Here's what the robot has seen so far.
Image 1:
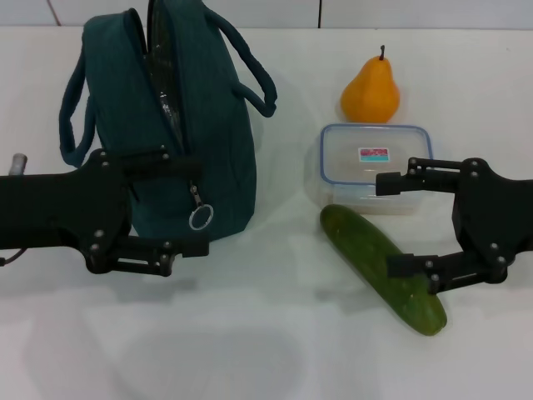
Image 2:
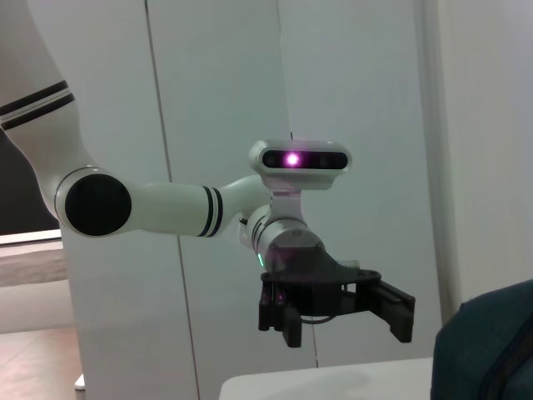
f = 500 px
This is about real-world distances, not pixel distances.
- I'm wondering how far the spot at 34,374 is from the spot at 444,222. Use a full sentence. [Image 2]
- A string stretched from the spot at 444,222 to the spot at 34,374 would measure 5.9 ft.
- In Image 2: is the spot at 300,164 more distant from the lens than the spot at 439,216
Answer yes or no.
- No.
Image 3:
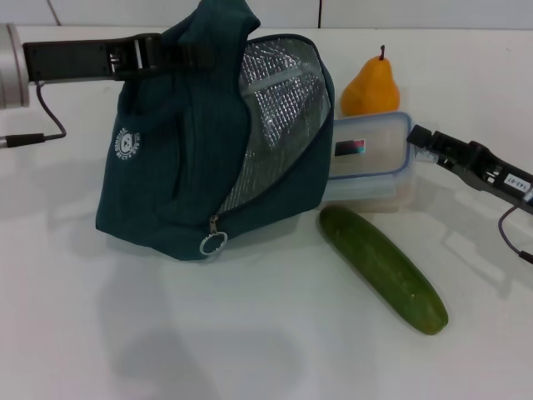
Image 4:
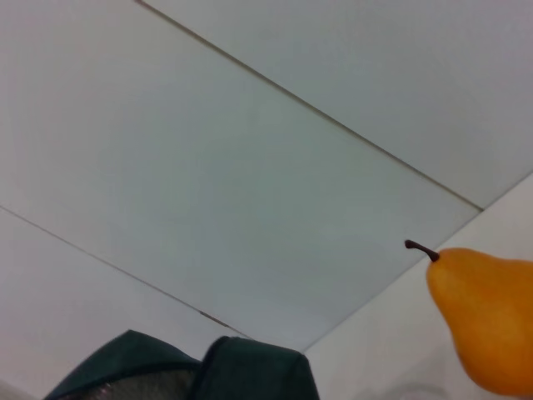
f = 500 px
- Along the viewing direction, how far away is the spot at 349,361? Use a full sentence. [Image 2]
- The distance between the camera and the spot at 349,361 comes out to 4.7 ft.
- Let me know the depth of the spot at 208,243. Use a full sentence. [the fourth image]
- Looking through the camera, the spot at 208,243 is about 1.9 ft away.
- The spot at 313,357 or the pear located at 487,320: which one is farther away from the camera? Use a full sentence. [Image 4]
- For the spot at 313,357 versus the pear located at 487,320, the deeper object is the spot at 313,357.
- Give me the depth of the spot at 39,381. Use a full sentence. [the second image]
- The range from the camera to the spot at 39,381 is 6.9 ft.
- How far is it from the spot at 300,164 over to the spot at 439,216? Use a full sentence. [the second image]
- The actual distance between the spot at 300,164 and the spot at 439,216 is close to 3.0 ft.
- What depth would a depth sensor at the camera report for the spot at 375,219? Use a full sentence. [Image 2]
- The photo places the spot at 375,219 at a depth of 4.6 ft.
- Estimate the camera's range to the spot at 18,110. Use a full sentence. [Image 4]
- Relative to the camera, the spot at 18,110 sits at a depth of 1.7 ft.
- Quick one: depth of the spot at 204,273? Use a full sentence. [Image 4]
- From the lens, the spot at 204,273 is about 2.1 ft away.
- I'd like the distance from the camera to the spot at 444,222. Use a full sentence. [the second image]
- The photo places the spot at 444,222 at a depth of 4.5 ft.
